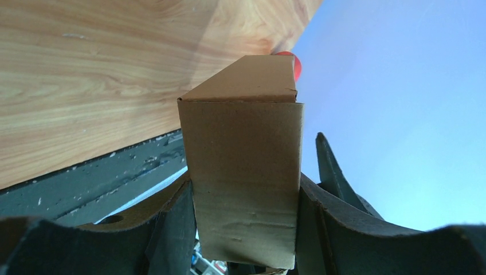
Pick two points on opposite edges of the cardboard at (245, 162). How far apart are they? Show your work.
True size: about 4.8 cm
Opposite edges: (187, 162), (300, 162)
Size in the image = 300 - 187 = 113 px
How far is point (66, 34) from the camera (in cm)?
14.1
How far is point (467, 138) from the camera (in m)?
0.662
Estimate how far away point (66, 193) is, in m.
0.231
